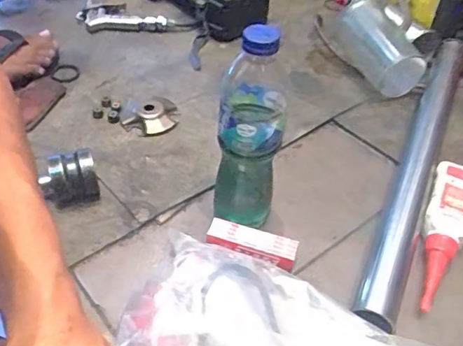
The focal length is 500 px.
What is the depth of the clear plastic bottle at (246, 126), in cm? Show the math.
Opposite edges: (258, 24), (245, 225)
Physical size ~ 19.7 cm
Size in the image = sqrt((258 - 245)**2 + (225 - 24)**2) = 201 px
Distance = focal length * physical size / size in the image = 500 * 19.7 / 201 = 49.0 cm
